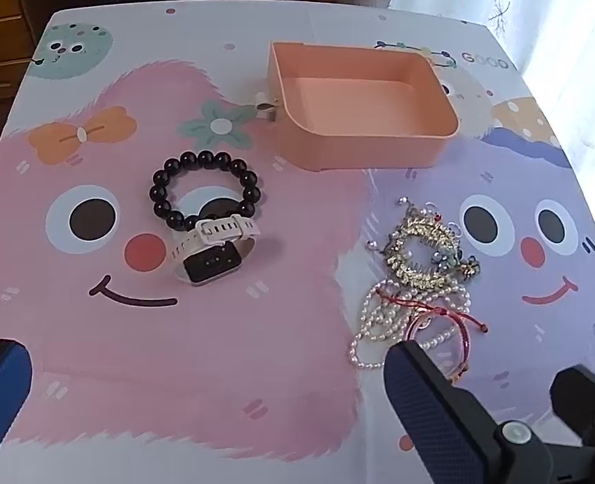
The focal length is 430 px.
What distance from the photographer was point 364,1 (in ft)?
2.788

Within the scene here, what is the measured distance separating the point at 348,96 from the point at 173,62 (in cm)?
20.3

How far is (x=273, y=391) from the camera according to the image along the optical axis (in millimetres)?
300

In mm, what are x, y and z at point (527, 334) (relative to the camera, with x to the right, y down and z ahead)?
(218, 87, 352)

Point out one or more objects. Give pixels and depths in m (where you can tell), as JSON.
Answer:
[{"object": "peach-coloured tray", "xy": [360, 110], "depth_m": 0.442}, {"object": "white-strapped smartwatch", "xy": [213, 253], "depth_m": 0.330}, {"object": "small table", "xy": [193, 402], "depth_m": 0.286}, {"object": "black bead bracelet", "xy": [204, 191]}]

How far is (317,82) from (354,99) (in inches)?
1.80

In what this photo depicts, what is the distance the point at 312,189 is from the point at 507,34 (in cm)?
45.3

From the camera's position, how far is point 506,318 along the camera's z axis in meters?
0.357

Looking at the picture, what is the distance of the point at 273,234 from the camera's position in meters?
0.359

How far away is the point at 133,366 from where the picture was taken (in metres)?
0.289

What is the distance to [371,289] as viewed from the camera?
13.71 inches

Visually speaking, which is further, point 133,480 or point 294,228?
point 294,228

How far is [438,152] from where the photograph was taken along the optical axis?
0.401m

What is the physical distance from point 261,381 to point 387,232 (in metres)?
0.169

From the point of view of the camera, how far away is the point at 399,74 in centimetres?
46.5

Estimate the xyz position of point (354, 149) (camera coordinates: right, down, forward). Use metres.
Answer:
(0.053, -0.082, 0.377)

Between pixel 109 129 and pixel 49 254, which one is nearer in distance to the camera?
pixel 49 254

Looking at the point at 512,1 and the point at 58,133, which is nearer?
the point at 58,133
